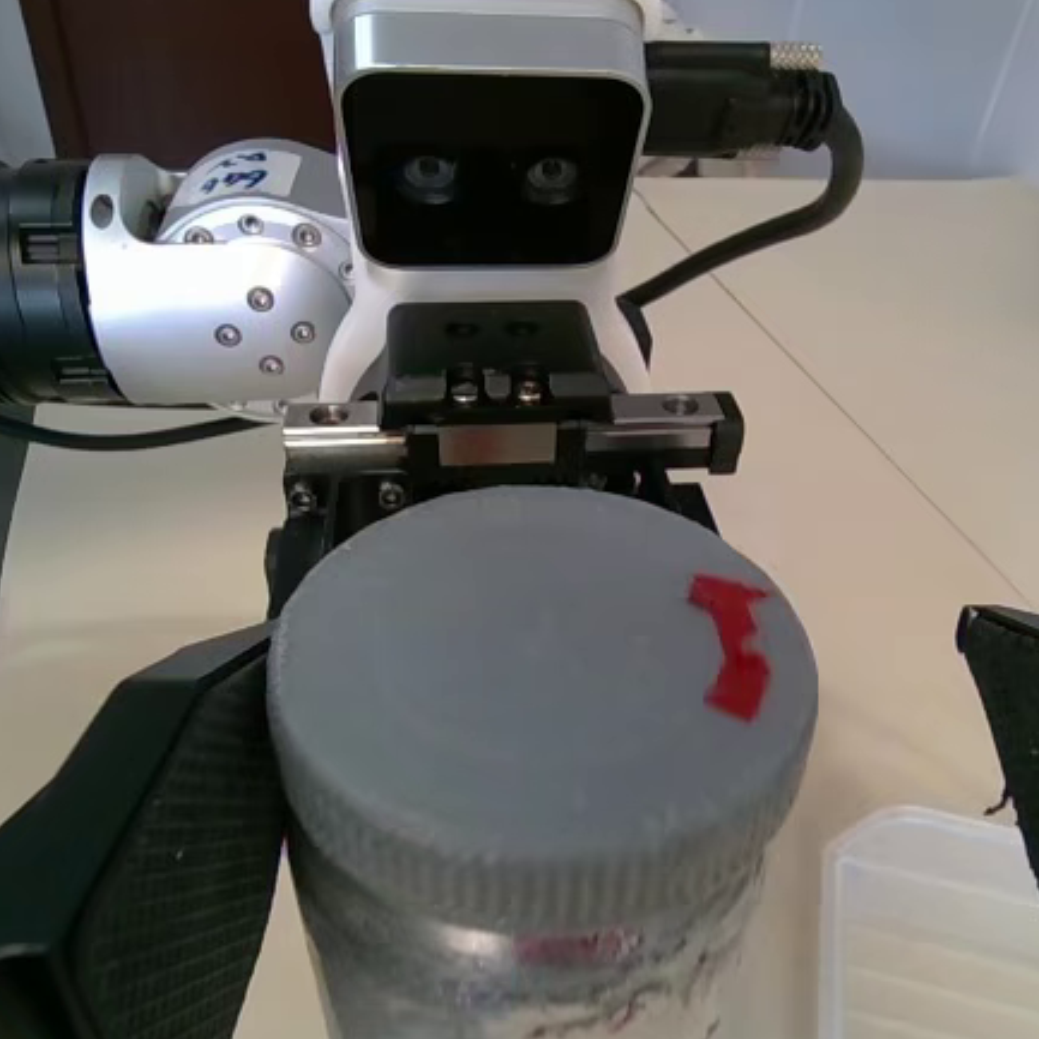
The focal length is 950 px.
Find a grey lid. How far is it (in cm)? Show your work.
Pixel: (509, 757)
Edges: (269, 707), (814, 707)
Size in the image = 814 − 269 = 545 px
True size ≈ 4.6 cm
Distance = focal length × true size / size in the image = 950 × 4.6 / 545 = 8.0 cm
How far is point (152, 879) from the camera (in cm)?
6.4
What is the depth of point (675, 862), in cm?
7.2
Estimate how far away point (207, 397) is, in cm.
23.7
